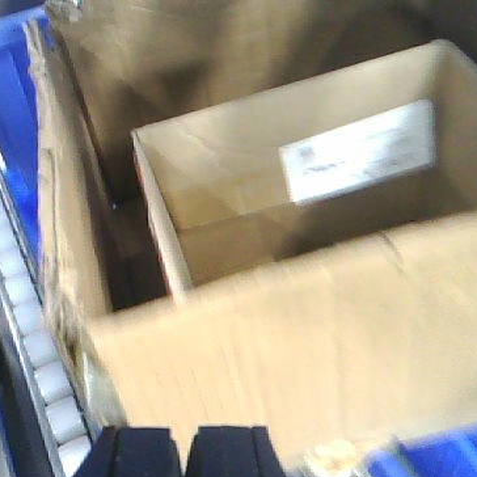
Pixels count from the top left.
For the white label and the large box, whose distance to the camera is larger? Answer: the white label
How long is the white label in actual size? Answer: 3.9 inches
